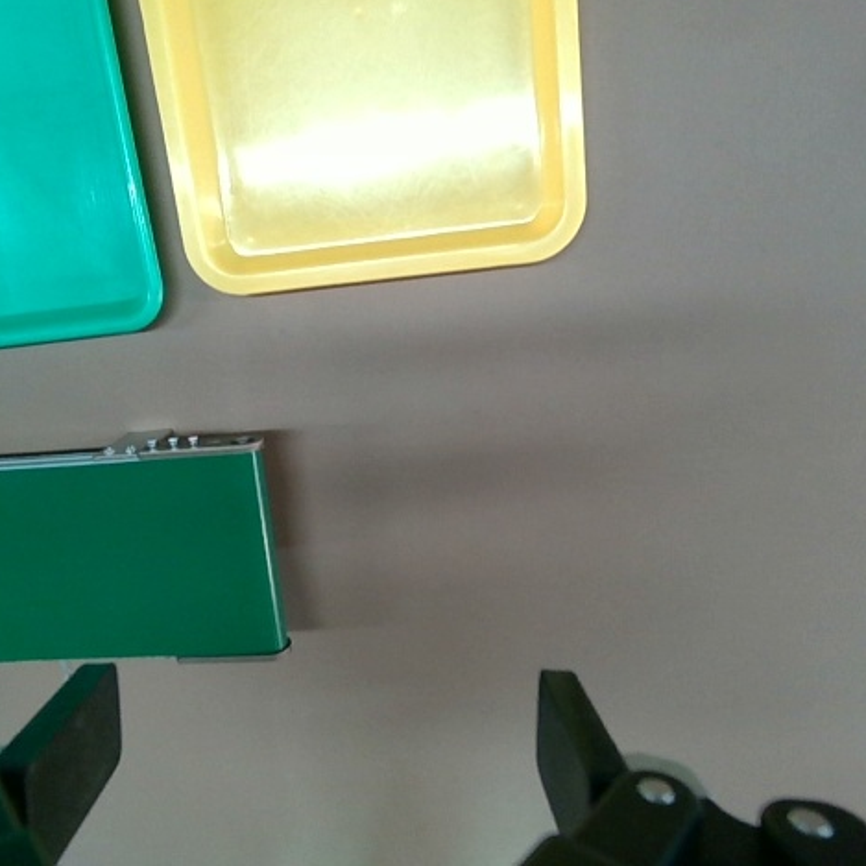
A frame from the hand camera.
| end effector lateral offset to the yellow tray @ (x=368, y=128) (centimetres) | right: 0.4 |
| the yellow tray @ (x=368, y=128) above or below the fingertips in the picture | above |
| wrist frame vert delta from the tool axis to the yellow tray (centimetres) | up: 22.0 |
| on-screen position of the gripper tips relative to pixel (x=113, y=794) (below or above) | above |
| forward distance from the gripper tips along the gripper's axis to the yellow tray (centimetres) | 33.8 |
